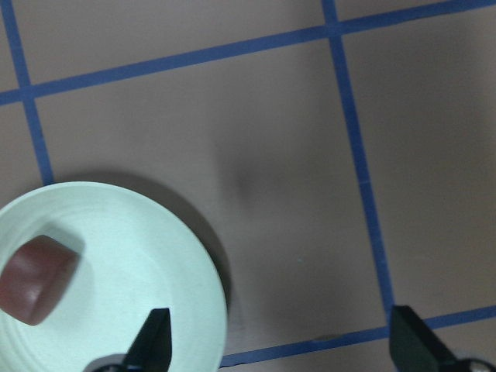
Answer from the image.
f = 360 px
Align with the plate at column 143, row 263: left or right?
Left
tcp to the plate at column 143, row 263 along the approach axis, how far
Approximately 4.7 inches
